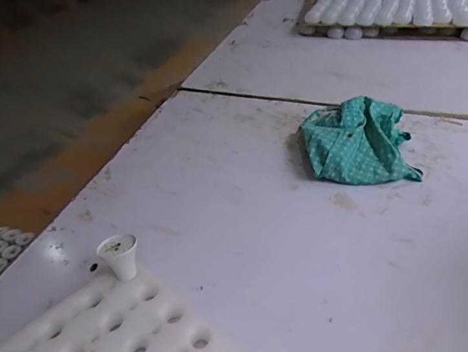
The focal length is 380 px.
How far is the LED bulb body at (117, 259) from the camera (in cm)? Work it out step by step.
Edge pixels: (123, 234), (123, 280)
Real size ≈ 8.0 cm
Size in pixels = 280 - 234 = 46 px
Depth = focal length × real size / size in pixels = 380 × 8.0 / 46 = 66.1 cm
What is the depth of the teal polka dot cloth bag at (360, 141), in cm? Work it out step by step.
Edge pixels: (303, 137), (411, 137)
Real size ≈ 26.4 cm
Size in pixels = 411 - 303 = 108 px
Depth = focal length × real size / size in pixels = 380 × 26.4 / 108 = 92.9 cm
